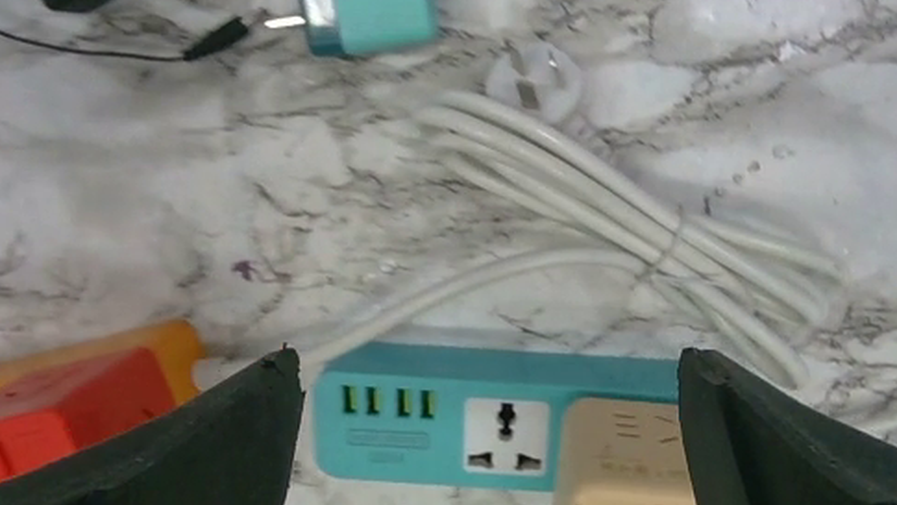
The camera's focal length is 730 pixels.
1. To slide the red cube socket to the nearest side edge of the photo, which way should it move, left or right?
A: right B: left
B
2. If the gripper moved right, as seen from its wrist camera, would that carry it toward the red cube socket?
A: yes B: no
B
